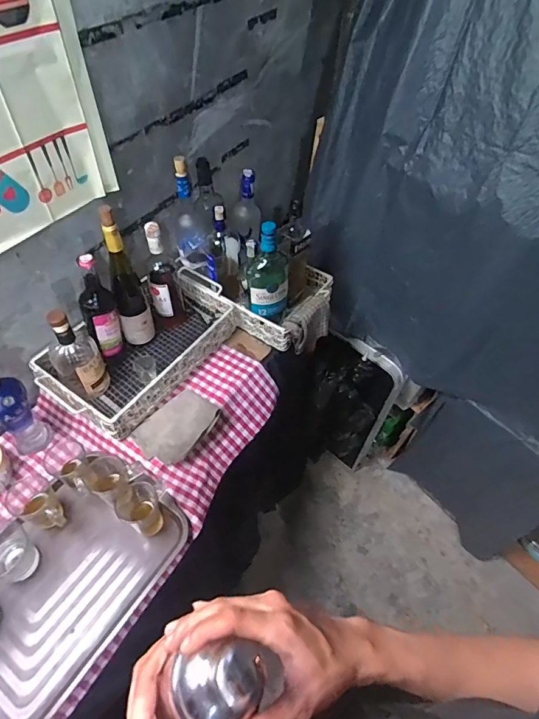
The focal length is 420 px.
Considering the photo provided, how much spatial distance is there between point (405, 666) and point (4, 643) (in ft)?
2.25

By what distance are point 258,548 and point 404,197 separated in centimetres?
118.1

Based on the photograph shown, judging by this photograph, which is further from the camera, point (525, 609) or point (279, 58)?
point (525, 609)

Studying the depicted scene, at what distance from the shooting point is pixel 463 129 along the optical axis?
0.81 m

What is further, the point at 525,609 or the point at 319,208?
the point at 525,609

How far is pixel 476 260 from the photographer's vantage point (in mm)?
918

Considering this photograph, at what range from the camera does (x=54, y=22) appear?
0.64 meters

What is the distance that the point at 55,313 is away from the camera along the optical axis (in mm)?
769

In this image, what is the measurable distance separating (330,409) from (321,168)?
2.235ft

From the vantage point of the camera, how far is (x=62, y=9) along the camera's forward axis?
64.2cm

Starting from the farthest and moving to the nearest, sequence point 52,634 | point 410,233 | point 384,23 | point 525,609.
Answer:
1. point 525,609
2. point 410,233
3. point 384,23
4. point 52,634

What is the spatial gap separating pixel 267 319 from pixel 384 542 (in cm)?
94.4

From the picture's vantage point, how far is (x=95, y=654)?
70.4 centimetres

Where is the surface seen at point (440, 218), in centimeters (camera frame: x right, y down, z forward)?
(36.9, -30.5, 92.0)

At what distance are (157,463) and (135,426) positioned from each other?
0.09 m

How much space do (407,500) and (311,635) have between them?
1307 mm

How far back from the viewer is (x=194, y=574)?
53.86 inches

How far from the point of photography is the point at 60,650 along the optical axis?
0.70m

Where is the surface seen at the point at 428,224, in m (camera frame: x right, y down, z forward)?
(0.356, -0.301, 0.951)

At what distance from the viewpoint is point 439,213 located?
0.91 meters

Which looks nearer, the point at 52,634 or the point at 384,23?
the point at 52,634

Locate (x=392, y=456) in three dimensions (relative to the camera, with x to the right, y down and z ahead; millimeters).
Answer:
(454, 359, 1574)

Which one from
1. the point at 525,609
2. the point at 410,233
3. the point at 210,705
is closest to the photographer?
the point at 210,705
